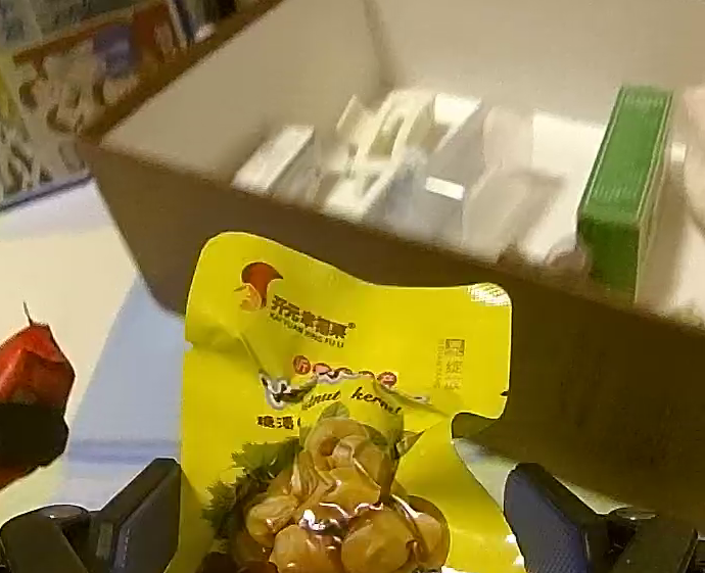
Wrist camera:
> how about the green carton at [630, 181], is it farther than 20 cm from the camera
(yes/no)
yes
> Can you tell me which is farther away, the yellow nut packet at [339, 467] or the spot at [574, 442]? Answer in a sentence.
Depth comparison of the yellow nut packet at [339, 467] and the spot at [574, 442]: the farther is the spot at [574, 442].
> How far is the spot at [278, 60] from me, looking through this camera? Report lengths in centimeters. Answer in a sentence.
From where the picture was taken, the spot at [278, 60] is about 45.2 cm away.
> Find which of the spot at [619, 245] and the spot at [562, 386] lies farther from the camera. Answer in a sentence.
Of the spot at [619, 245] and the spot at [562, 386], the one farther from the camera is the spot at [619, 245].
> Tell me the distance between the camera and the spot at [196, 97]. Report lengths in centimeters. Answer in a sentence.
The image puts the spot at [196, 97] at a depth of 40.7 cm.
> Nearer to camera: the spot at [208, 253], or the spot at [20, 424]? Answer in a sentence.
Of the spot at [208, 253] and the spot at [20, 424], nearest the camera position is the spot at [208, 253].
